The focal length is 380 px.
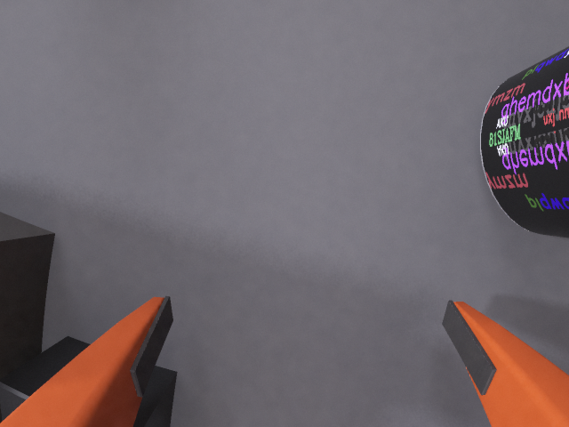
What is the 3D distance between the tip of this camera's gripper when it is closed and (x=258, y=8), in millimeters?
109

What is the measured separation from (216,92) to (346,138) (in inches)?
1.90

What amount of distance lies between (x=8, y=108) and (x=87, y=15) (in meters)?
0.05

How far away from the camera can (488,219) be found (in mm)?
129

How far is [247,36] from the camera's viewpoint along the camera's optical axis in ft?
0.42

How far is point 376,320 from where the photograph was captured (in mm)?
130

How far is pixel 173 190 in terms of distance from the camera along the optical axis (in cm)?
12.8

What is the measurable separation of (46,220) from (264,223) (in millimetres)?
86

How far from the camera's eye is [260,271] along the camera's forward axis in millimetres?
129

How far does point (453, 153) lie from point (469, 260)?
0.04m

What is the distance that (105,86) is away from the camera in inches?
4.99

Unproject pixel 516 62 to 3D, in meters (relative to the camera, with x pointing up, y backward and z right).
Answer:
(0.062, -0.127, 0.095)

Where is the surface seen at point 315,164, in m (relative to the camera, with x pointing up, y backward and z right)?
(0.017, -0.128, 0.010)

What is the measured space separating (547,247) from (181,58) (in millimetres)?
162

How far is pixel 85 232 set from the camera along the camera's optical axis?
0.421ft

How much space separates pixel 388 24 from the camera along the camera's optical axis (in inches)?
4.99

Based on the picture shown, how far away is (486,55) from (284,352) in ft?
0.46

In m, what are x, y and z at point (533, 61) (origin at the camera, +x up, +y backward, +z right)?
(0.065, -0.127, 0.106)

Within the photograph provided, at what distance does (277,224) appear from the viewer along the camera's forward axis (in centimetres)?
12.9
